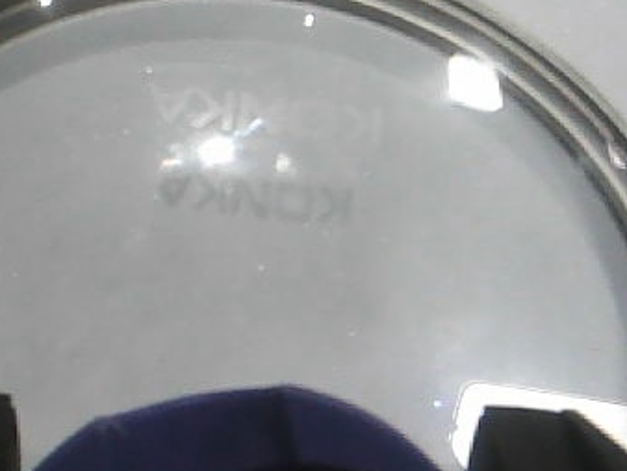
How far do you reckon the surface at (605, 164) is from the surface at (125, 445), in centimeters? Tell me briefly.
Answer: Estimated: 10.2 cm.
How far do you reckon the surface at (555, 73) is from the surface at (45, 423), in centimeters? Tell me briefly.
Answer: Estimated: 10.6 cm.
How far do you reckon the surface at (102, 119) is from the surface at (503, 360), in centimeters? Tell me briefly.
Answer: Estimated: 8.3 cm.
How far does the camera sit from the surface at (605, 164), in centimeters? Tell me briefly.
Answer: 16.2 cm.
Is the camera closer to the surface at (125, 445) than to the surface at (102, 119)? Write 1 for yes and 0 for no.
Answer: 1
